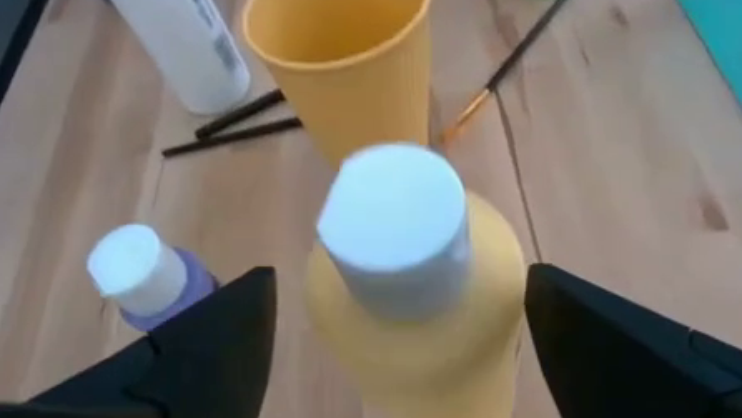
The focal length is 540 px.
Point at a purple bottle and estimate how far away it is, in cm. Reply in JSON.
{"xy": [150, 277], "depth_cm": 17.9}
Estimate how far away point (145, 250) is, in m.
0.18
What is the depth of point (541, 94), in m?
0.31
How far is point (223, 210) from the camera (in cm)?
31.2
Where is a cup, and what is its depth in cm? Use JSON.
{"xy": [338, 7], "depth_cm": 26.4}
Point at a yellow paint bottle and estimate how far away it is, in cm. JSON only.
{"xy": [416, 263], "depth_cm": 8.7}
